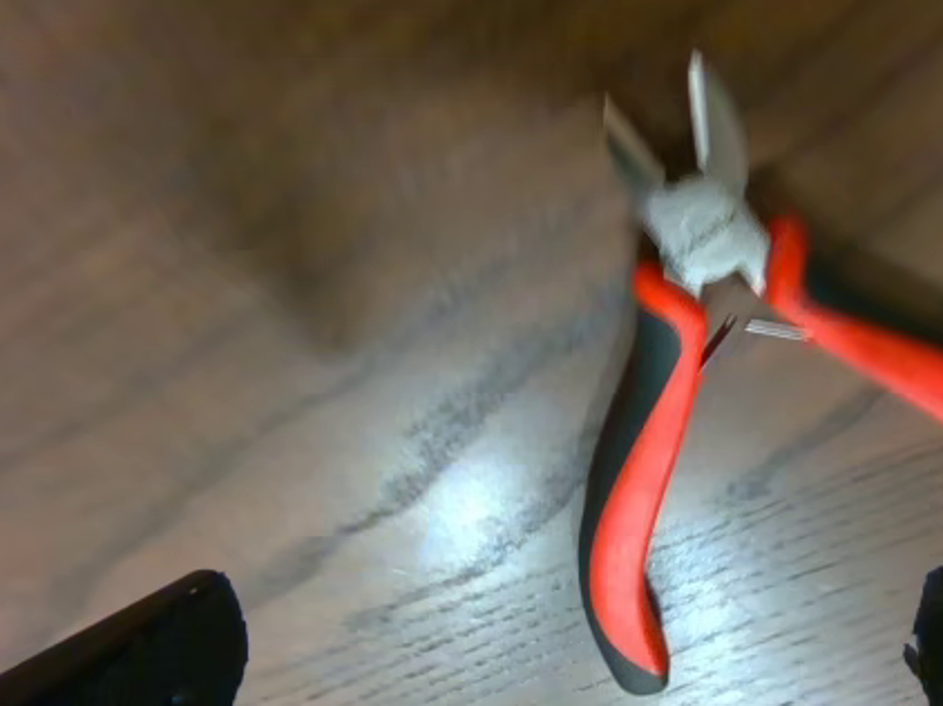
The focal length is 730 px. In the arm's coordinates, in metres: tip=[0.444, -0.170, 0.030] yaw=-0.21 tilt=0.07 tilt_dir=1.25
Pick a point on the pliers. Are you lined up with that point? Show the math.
Pliers: at (713, 242)
Going straight down, the gripper lands at: (564, 479)
Error right in the image ≈ 0.021 m
Error up in the image ≈ 0.045 m
Image right, in the arm's axes = (cos(yaw), sin(yaw)) = (cos(-0.21), sin(-0.21)) = (0.978, -0.208)
Image up, in the arm's axes = (-sin(yaw), cos(yaw)) = (0.208, 0.978)
Move = error right × image right + error up × image up = 0.021 × (0.978, -0.208) + 0.045 × (0.208, 0.978) = (0.030, 0.040) m
New position = tip + move = (0.444, -0.170) + (0.030, 0.040) = (0.474, -0.130) m
Length of the move = √(0.030² + 0.040²) = 0.050 m
Lined up (within 0.02 m)? 0.050 ≥ 0.02, so no
